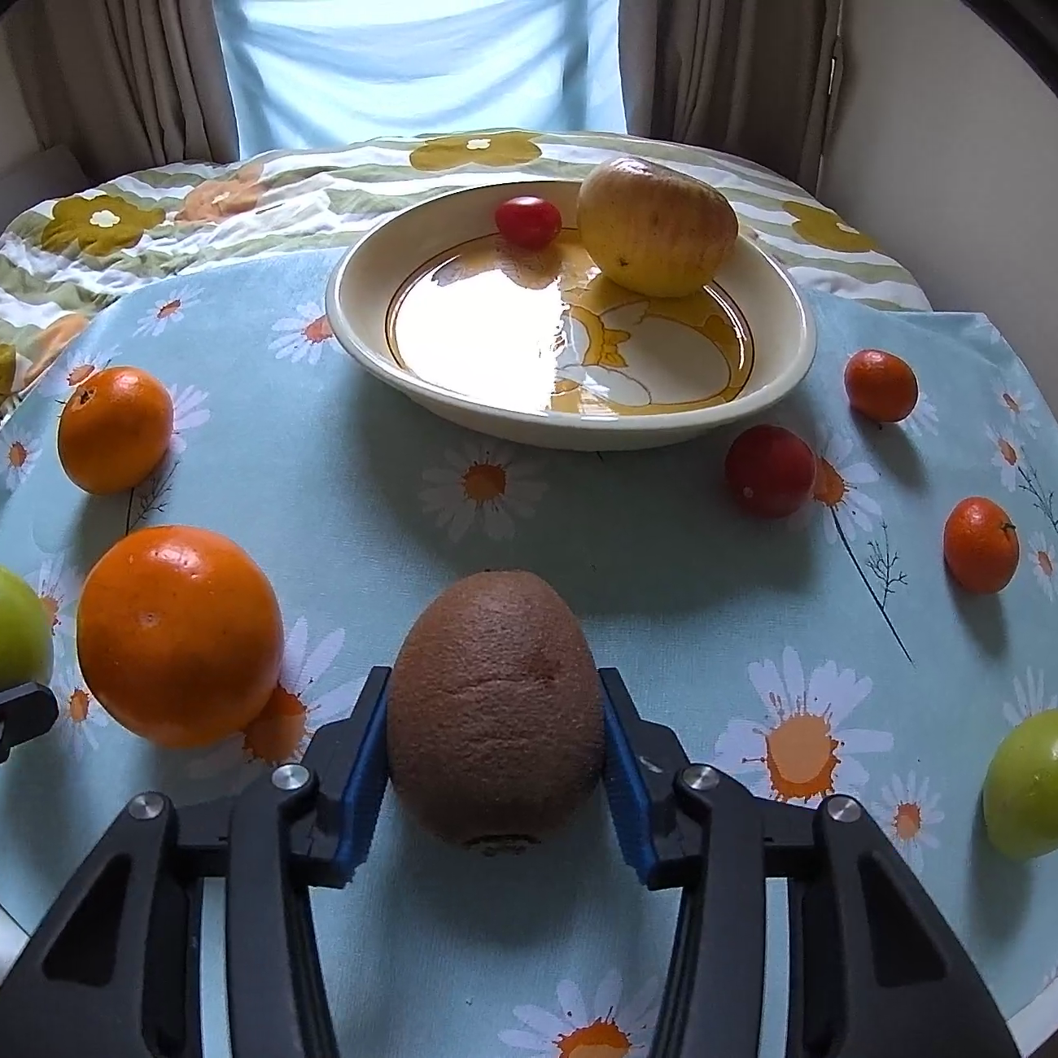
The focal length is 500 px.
Is the list [the brown kiwi, the orange at (179,618)] already sorted by image x from smallest to largest, with x growing rightward?
No
A gripper starting at the camera moves straight at a fixed speed. Which of the red cherry tomato at (527,222) or the brown kiwi takes less time to reach?
The brown kiwi
Which direction, right or left in the image, do you nudge the orange at (179,618) to move it nearer the brown kiwi?
Right
Does reaching the red cherry tomato at (527,222) with the camera take a longer move than reaching the brown kiwi?
Yes
